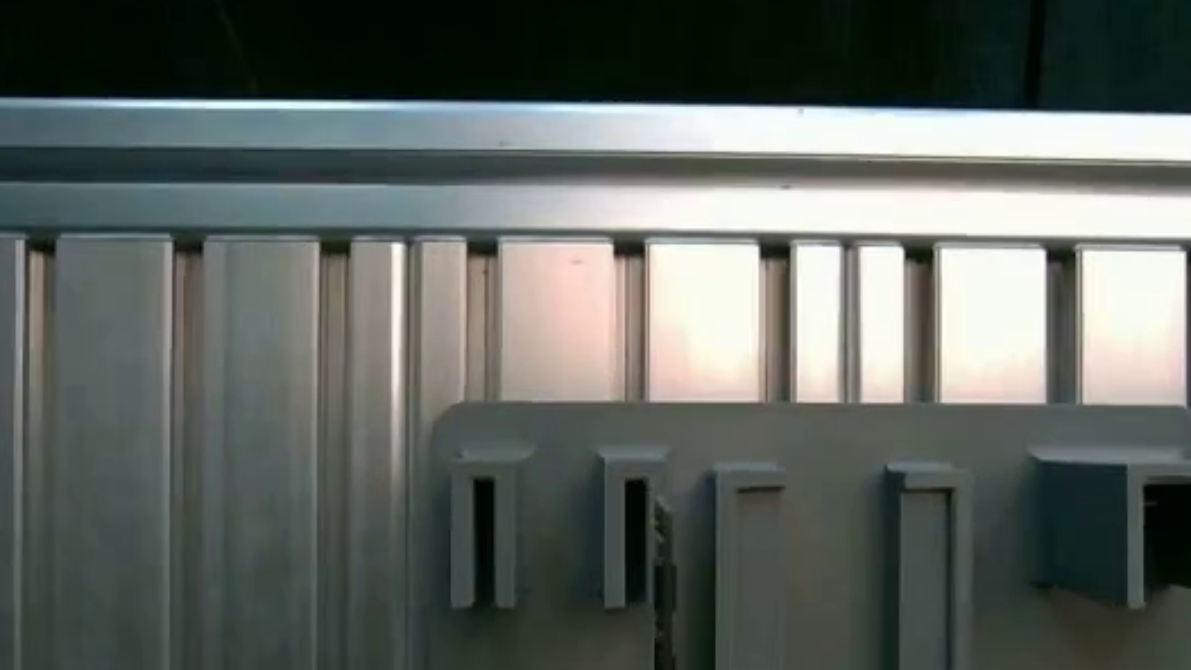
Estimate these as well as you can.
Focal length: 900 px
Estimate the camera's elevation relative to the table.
The camera is at 9.5 inches.
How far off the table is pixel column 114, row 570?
It's 0.0 inches up.
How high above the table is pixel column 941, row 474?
It's 0.7 inches up.
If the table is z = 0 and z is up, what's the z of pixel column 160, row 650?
It's 0.0 inches up.
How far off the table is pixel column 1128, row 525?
Its height is 1.7 inches.
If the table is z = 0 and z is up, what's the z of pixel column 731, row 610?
It's 0.6 inches up.
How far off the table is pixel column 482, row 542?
Its height is 0.8 inches.
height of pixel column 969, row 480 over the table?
Its height is 0.7 inches.
